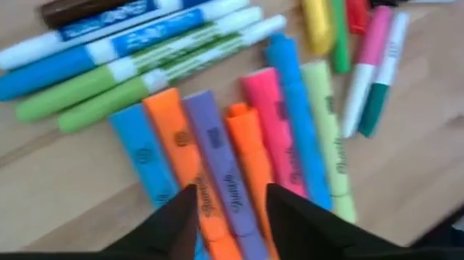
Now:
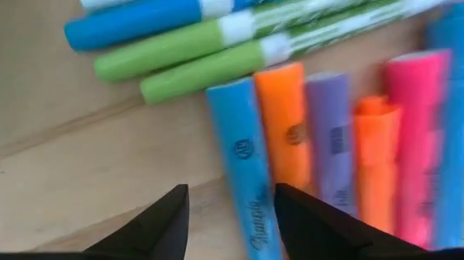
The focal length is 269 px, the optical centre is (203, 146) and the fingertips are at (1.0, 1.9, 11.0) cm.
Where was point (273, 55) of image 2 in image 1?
[154, 85]
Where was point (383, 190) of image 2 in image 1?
[261, 168]
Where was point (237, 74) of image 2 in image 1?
[130, 102]
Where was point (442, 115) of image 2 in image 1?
[286, 110]
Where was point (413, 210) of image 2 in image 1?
[287, 179]
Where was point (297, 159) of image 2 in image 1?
[188, 157]
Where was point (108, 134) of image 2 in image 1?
[36, 163]
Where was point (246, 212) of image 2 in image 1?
[156, 203]
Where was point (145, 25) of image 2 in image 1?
[52, 76]
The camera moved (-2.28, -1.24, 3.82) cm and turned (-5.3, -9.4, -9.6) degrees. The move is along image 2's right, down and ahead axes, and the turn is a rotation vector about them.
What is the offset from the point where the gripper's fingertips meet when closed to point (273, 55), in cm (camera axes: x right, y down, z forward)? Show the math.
In image 1: (154, 85)
Lens distortion: small
Corrected for the turn = (154, 85) rotated by (5.3, 9.4, 9.6) degrees = (211, 55)
Parallax in x = 211 - 273 = -62 px
Pixels from centre = 211 - 203 = 8 px
Depth = (focal length × move right - pixels from centre × move ahead) / parallax = (269 × (-2.28) - 8 × 3.82) / (-62) = (-613.32 - 30.56) / (-62) = -643.88 / (-62) = 10.4 cm
Right of the camera = (x - centre x) × depth / focal length = (273 - 203) × 10.4 / 269 = 2.7 cm
Down from the camera = (y - centre y) × depth / focal length = (55 - 146) × 10.4 / 269 = -3.5 cm
From the fingertips = (right, down, depth) - fingertips = (2.7, -3.5, 10.4) - (1.0, 1.9, 11.0) = (1.7, -5.4, -0.6) cm
Between the fingers? no
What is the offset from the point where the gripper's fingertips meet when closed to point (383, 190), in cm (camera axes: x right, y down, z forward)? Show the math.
In image 1: (261, 168)
Lens distortion: small
Corrected for the turn = (261, 168) rotated by (5.3, 9.4, 9.6) degrees = (306, 157)
Parallax in x = 306 - 383 = -77 px
Pixels from centre = 306 - 203 = 103 px
Depth = (focal length × move right - pixels from centre × move ahead) / parallax = (269 × (-2.28) - 103 × 3.82) / (-77) = (-613.32 - 393.46) / (-77) = -1006.78 / (-77) = 13.1 cm
Right of the camera = (x - centre x) × depth / focal length = (383 - 203) × 13.1 / 269 = 8.8 cm
Down from the camera = (y - centre y) × depth / focal length = (190 - 146) × 13.1 / 269 = 2.1 cm
From the fingertips = (right, down, depth) - fingertips = (8.8, 2.1, 13.1) - (1.0, 1.9, 11.0) = (7.8, 0.2, 2.1) cm
Between the fingers? no
